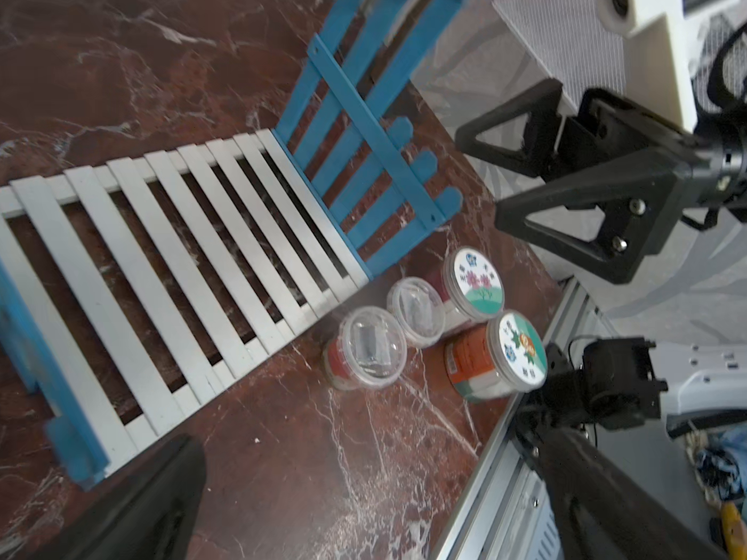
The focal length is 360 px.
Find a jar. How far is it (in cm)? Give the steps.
Position in the image: (498, 354)
Edge pixels: (452, 382), (540, 340)
Apparent size = sqrt((540 - 452)**2 + (382 - 340)**2) = 98 px
Real size ~ 11.4 cm
Distance = focal length * real size / apparent size = 360 * 11.4 / 98 = 41.9 cm
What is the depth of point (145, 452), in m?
0.255
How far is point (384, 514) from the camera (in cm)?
32.8
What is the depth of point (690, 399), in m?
0.376
